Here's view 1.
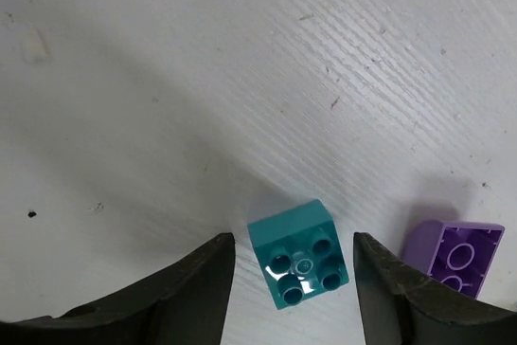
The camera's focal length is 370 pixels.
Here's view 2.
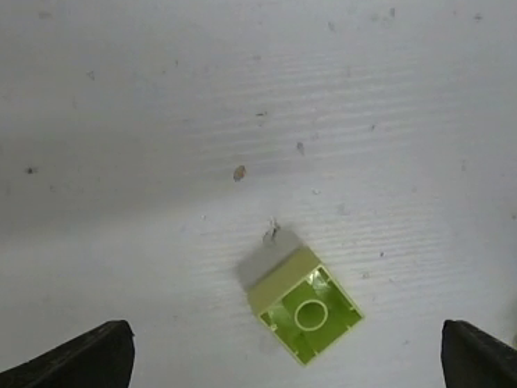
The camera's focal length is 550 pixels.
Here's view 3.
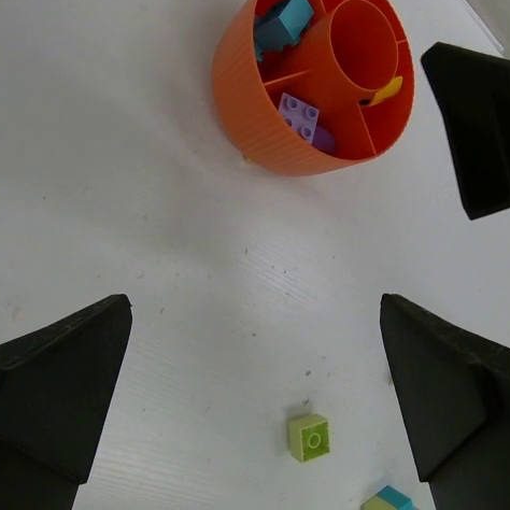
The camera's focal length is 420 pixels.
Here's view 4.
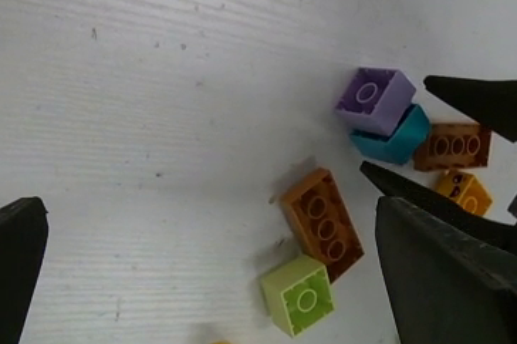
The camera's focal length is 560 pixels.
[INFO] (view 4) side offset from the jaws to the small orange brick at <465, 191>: Right by 160 millimeters.
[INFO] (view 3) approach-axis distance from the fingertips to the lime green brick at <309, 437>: 29 millimeters.
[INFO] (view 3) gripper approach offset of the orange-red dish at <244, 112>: 188 millimeters.
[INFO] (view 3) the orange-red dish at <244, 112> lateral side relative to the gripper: Left.
